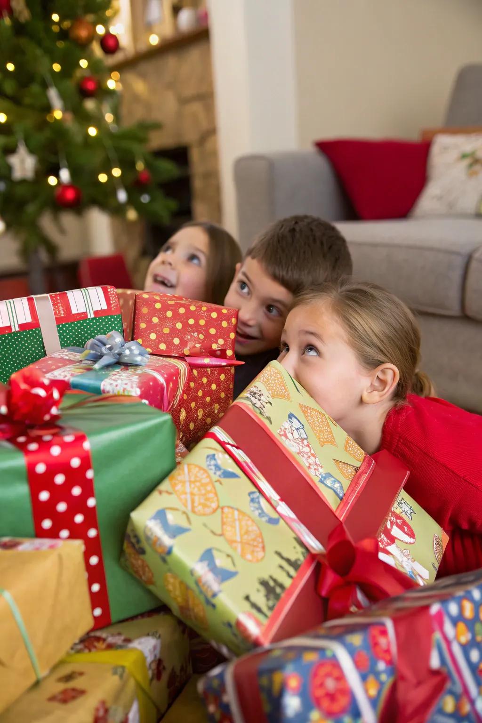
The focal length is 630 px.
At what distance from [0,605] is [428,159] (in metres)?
2.12

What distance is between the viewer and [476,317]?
1.56m

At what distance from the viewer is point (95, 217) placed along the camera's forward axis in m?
4.46

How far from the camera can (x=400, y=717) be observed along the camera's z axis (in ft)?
1.76

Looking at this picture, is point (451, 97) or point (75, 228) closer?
point (451, 97)

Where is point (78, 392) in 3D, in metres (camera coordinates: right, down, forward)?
(-0.20, 0.04, 0.76)

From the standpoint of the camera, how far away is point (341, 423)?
1.03 m

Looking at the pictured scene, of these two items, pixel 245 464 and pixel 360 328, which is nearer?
pixel 245 464

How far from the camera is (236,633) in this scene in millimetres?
572

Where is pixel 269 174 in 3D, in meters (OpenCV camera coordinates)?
(0.09, -0.60, 2.04)

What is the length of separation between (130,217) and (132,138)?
1.11ft

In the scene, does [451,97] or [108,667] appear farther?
[451,97]

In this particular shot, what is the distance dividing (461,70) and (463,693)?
2.48 m

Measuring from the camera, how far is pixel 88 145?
2621 millimetres

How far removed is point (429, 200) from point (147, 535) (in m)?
1.84

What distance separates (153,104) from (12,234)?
1.39 metres

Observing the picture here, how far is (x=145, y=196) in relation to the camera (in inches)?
110

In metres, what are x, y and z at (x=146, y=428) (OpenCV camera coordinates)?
(-0.10, 0.07, 0.65)

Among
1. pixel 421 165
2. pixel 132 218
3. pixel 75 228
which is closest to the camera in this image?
pixel 421 165

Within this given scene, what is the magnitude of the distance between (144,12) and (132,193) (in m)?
1.58

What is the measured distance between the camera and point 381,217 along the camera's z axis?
2.15 metres

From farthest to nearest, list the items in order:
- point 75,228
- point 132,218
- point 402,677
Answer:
1. point 75,228
2. point 132,218
3. point 402,677

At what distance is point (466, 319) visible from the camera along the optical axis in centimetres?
163
